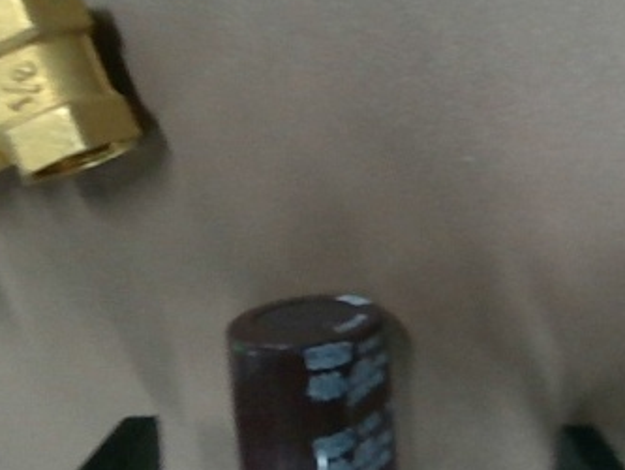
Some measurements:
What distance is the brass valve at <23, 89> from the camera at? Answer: 14.4 centimetres
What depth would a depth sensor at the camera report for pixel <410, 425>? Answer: 15.3 centimetres
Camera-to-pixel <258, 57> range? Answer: 14.9 centimetres
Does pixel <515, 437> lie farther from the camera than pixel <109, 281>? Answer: No
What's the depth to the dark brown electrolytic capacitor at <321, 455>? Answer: 13.1 centimetres
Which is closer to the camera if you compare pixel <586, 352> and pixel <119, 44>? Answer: Pixel <586, 352>
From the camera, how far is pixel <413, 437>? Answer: 15.4 centimetres
